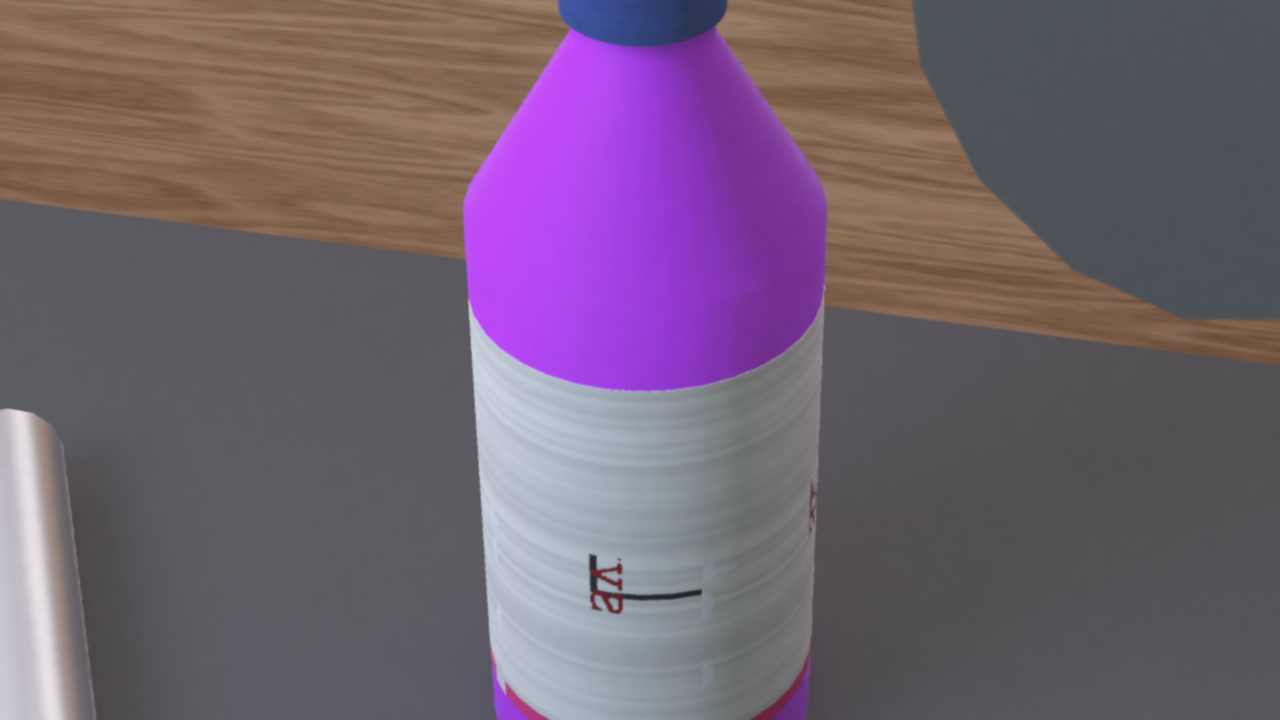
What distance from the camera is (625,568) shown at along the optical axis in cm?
48.8

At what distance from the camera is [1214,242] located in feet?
0.80

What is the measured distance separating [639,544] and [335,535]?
134 millimetres

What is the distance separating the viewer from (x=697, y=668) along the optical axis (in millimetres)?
505

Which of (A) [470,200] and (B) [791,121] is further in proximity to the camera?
(B) [791,121]

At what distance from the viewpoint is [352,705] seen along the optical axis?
55.2 cm

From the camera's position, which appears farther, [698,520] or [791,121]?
[791,121]

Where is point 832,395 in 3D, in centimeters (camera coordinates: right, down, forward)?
(4.8, 0.9, 63.8)

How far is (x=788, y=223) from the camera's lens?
1.515 ft

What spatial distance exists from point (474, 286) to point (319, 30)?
57.4cm

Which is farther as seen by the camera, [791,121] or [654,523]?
[791,121]

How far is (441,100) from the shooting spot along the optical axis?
103.5 centimetres

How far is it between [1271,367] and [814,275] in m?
0.21

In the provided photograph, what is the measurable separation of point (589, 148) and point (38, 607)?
0.17m

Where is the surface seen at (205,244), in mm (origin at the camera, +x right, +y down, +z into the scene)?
(-118, -31, 694)

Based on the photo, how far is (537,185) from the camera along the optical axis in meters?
0.46

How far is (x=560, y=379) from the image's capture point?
0.47 metres

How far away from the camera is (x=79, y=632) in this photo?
0.55m

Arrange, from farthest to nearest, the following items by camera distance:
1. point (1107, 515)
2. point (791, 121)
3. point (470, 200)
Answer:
point (791, 121) > point (1107, 515) > point (470, 200)

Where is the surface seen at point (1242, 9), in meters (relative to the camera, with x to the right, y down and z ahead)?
(0.054, -0.031, 0.229)

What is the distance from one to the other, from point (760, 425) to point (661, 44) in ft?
0.25

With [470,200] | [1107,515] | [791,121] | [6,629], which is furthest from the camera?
[791,121]

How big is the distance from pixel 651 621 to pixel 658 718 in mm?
26
